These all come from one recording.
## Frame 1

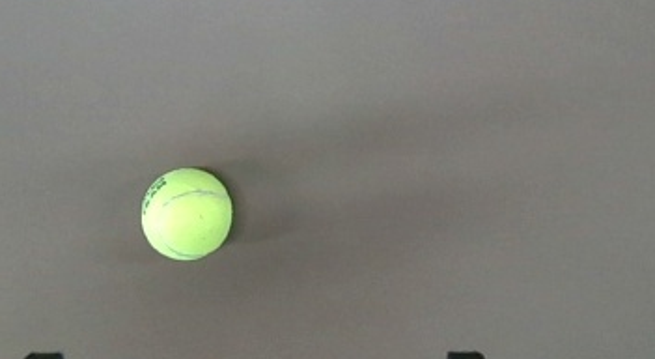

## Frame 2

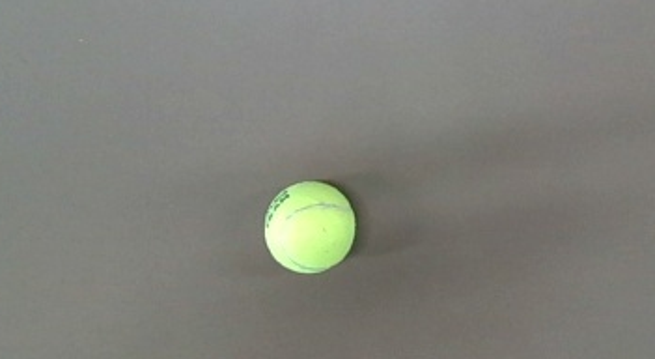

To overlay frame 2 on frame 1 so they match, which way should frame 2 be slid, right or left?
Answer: left
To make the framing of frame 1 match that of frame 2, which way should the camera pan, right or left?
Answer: left
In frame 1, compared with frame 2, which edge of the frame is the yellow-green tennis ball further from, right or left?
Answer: right
